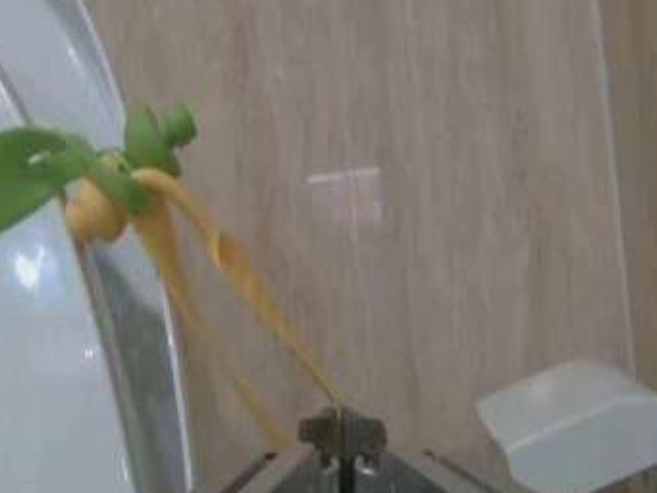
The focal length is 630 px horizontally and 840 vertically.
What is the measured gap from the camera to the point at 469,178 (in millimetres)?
490

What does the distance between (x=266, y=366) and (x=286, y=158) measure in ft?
0.415

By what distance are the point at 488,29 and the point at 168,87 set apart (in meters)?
0.261

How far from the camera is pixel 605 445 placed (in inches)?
14.26

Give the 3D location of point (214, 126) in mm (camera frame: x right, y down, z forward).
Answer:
(-92, -73, 499)

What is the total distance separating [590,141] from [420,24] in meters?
0.151

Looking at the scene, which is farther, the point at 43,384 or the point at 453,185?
the point at 453,185

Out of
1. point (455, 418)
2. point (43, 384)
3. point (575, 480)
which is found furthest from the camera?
point (455, 418)

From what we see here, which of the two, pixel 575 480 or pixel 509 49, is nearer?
pixel 575 480

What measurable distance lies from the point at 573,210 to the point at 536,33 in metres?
0.111

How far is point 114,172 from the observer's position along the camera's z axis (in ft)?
0.613

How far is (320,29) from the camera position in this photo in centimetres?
50.1

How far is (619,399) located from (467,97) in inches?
8.32

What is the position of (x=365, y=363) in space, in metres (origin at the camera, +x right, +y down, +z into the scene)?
(0.028, 0.068, 0.483)

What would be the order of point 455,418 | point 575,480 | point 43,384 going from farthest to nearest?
point 455,418
point 575,480
point 43,384

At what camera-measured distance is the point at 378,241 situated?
48.9 centimetres

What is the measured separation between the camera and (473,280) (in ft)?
1.589

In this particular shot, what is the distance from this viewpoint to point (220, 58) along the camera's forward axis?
1.643ft

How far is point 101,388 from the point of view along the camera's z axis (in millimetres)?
177

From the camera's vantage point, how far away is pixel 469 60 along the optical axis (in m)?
0.497

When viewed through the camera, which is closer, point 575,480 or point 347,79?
point 575,480

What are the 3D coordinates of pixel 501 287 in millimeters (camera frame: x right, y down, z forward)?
(134, 24, 483)

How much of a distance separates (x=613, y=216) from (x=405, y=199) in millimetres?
163
